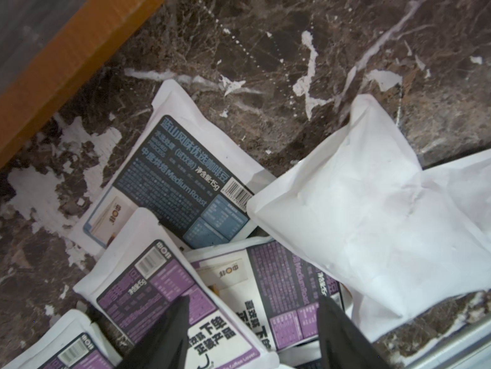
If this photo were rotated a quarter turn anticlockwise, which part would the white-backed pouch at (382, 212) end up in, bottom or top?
top
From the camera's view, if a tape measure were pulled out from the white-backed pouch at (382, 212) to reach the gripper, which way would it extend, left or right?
left
